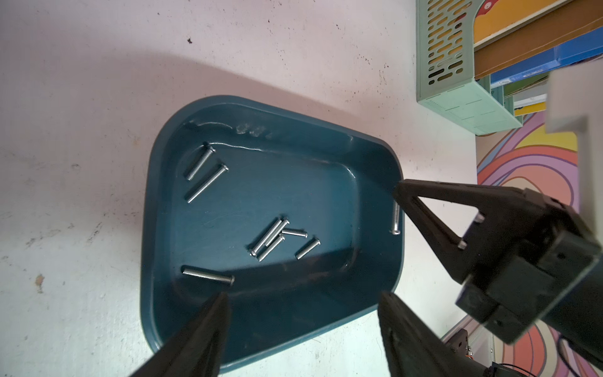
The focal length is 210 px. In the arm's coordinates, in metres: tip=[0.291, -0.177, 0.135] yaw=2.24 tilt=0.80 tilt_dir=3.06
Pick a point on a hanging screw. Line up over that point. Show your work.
Hanging screw: pixel (395, 217)
Going straight down, the gripper lands at: (226, 253)
Error right in the picture: about 0.175 m
Error up in the picture: about 0.028 m
Picture right, in the arm's axes = (cos(yaw), sin(yaw)) = (cos(2.24), sin(2.24)) = (-0.620, 0.784)
Picture up, in the arm's axes = (-sin(yaw), cos(yaw)) = (-0.784, -0.620)
Move = error right * picture right + error up * picture up = 0.175 * (-0.620, 0.784) + 0.028 * (-0.784, -0.620) = (-0.130, 0.120) m
New position = tip + move = (0.291, -0.177) + (-0.130, 0.120) = (0.161, -0.057) m
Distance to move = sqrt((-0.130)^2 + 0.120^2) = 0.177 m
Lined up to begin with (within 0.02 m)? 0.177 >= 0.02, so no
